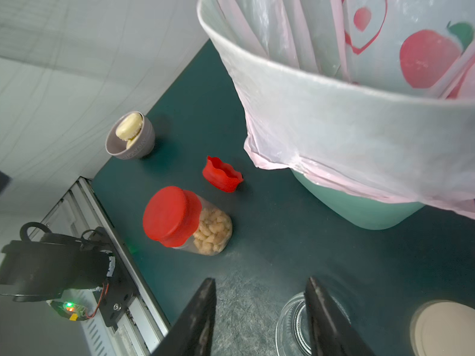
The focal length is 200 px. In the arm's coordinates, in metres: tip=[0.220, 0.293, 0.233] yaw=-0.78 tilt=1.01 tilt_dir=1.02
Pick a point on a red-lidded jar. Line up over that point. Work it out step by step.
Red-lidded jar: at (185, 222)
Spot straight below the gripper: (313, 293)
Offset right in the picture: about -0.130 m
Offset up in the picture: about 0.071 m
Picture right, in the arm's axes = (cos(yaw), sin(yaw)) = (cos(-0.78), sin(-0.78)) = (0.711, -0.703)
Picture up, in the arm's axes = (-sin(yaw), cos(yaw)) = (0.703, 0.711)
Move = offset right * picture right + offset up * picture up = -0.130 * (0.711, -0.703) + 0.071 * (0.703, 0.711) = (-0.043, 0.142) m
New position = tip + move = (0.220, 0.293) + (-0.043, 0.142) = (0.177, 0.435) m
Length of the move = sqrt((-0.043)^2 + 0.142^2) = 0.148 m
Lined up before the move (within 0.02 m)? 0.148 >= 0.02, so no
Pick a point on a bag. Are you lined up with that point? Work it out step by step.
Bag: at (389, 147)
Spot straight below the gripper: (313, 293)
Offset right in the picture: about 0.065 m
Offset up in the picture: about 0.051 m
Picture right, in the arm's axes = (cos(yaw), sin(yaw)) = (cos(-0.78), sin(-0.78)) = (0.711, -0.703)
Picture up, in the arm's axes = (-sin(yaw), cos(yaw)) = (0.703, 0.711)
Move = offset right * picture right + offset up * picture up = 0.065 * (0.711, -0.703) + 0.051 * (0.703, 0.711) = (0.082, -0.009) m
New position = tip + move = (0.220, 0.293) + (0.082, -0.009) = (0.302, 0.284) m
Length of the move = sqrt(0.082^2 + (-0.009)^2) = 0.082 m
Lined up (within 0.02 m)? 0.082 >= 0.02, so no
